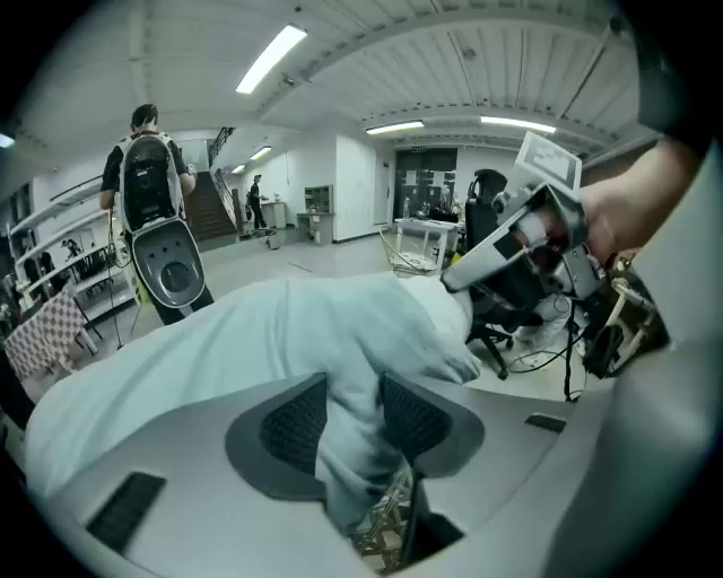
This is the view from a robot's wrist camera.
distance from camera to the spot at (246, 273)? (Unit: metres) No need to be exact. approximately 2.32m
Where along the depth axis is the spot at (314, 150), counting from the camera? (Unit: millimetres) approximately 3156mm
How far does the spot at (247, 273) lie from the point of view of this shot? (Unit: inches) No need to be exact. approximately 92in
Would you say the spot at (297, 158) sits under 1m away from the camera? no
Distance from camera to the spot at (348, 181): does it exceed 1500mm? yes
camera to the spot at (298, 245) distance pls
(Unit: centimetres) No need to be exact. approximately 373cm
